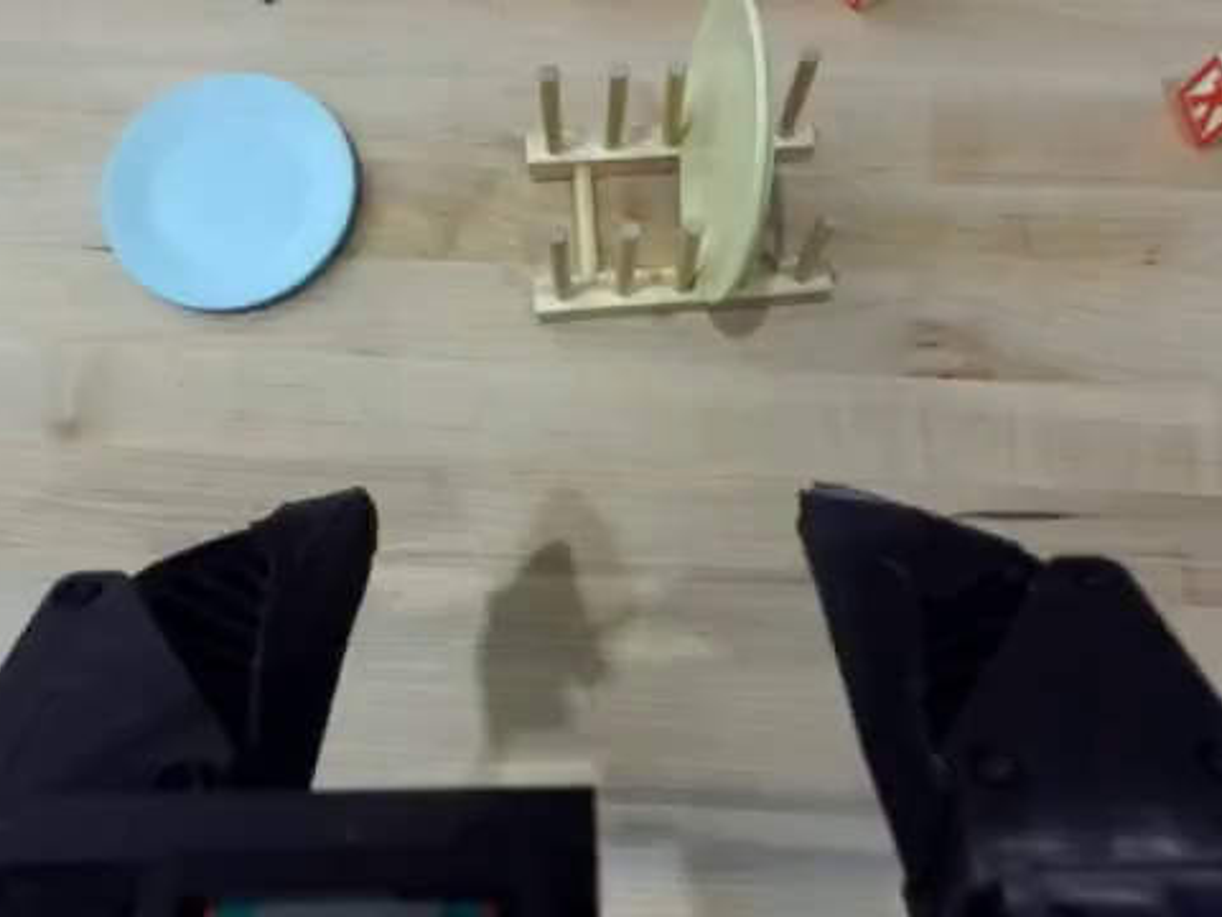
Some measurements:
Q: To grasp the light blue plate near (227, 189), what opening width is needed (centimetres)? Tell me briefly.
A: Somewhere near 12 centimeters.
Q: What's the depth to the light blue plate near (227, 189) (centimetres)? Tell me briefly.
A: Approximately 42 centimeters.
